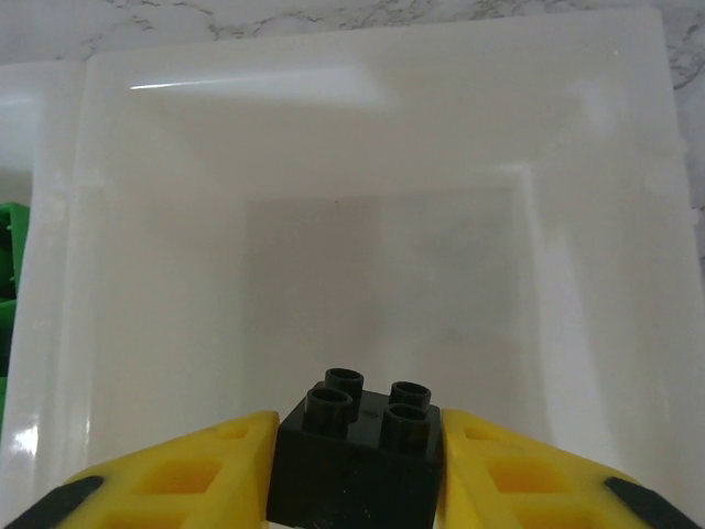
1. What's the camera's distance to the black brick near (364, 424)?
[a] 8 centimeters
[b] 49 centimeters
[c] 27 centimeters
[d] 15 centimeters
[a]
2. Find out if the spot at pixel (698, 366) is farther than 20 centimeters from the camera
[a] Yes
[b] No
[b]
3. Checking: how far is the spot at pixel (335, 416) from my camera right now?
[a] 2 centimeters
[b] 8 centimeters
[c] 4 centimeters
[b]
